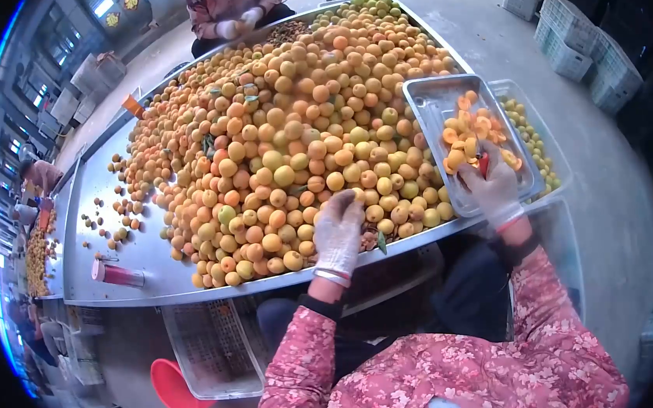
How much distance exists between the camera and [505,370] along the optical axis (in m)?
0.167

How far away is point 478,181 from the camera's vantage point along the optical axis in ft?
0.971

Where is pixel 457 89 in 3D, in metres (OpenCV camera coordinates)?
(0.347, -0.304, 0.517)

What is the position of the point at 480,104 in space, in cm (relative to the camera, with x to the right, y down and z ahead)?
(40.6, -26.0, 49.9)

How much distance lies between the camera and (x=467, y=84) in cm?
50.6

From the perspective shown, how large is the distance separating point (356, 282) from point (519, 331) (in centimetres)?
51.1

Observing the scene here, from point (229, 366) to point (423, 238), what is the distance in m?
1.013

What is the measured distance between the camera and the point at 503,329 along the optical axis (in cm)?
35.8

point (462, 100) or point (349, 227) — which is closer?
point (349, 227)

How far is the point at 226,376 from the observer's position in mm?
766

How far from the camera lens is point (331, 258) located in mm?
331

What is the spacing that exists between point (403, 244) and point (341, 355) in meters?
0.622

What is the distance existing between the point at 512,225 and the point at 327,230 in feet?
0.899

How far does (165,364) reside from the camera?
64.1 cm

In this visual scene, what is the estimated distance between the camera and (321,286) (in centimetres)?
32.7

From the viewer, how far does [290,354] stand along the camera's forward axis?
28.5 cm

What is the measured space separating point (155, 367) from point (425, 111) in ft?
4.345

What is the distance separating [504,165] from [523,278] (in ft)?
0.579

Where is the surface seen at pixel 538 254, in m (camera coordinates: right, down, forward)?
(0.305, 0.079, 0.241)
